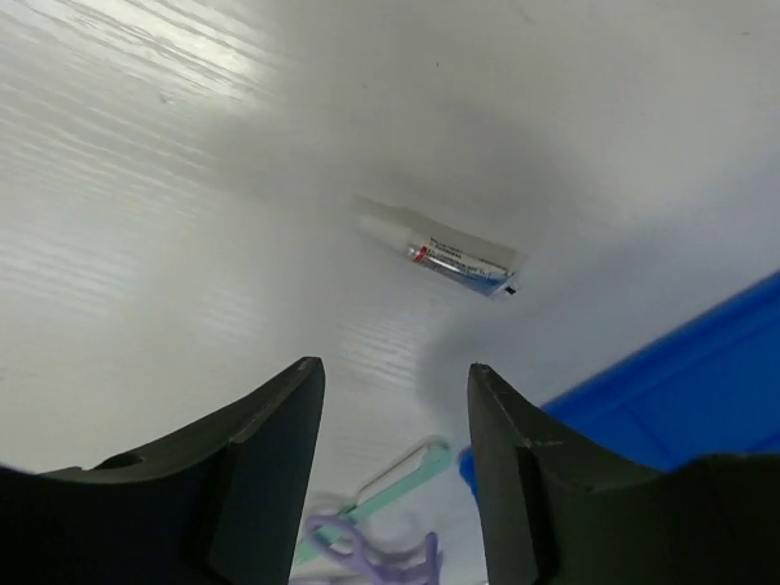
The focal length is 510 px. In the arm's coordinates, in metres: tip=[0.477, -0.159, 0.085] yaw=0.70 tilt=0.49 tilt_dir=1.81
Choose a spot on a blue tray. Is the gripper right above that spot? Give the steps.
Blue tray: at (731, 383)
Spot straight below the gripper: (362, 288)
Error right in the image ≈ 0.147 m
Error up in the image ≈ -0.037 m
Image right, in the arm's axes = (cos(yaw), sin(yaw)) = (cos(0.70), sin(0.70)) = (0.765, 0.644)
Image up, in the arm's axes = (-sin(yaw), cos(yaw)) = (-0.644, 0.765)
Move = error right × image right + error up × image up = 0.147 × (0.765, 0.644) + (-0.037) × (-0.644, 0.765) = (0.136, 0.066) m
Target = tip + move = (0.477, -0.159) + (0.136, 0.066) = (0.613, -0.093) m
Distance to move = √(0.136² + 0.066²) = 0.151 m
Lined up (within 0.02 m)? 0.151 ≥ 0.02, so no
